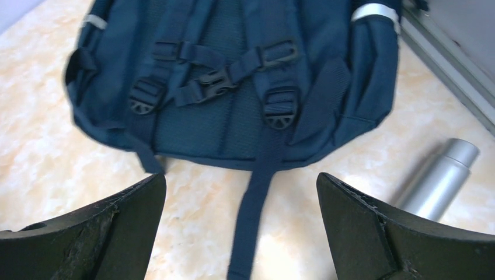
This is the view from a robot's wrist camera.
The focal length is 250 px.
the bag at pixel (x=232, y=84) L/R of the jaws:
left
the bag ahead of fingertips along the tool axis (centimetres):
12.3
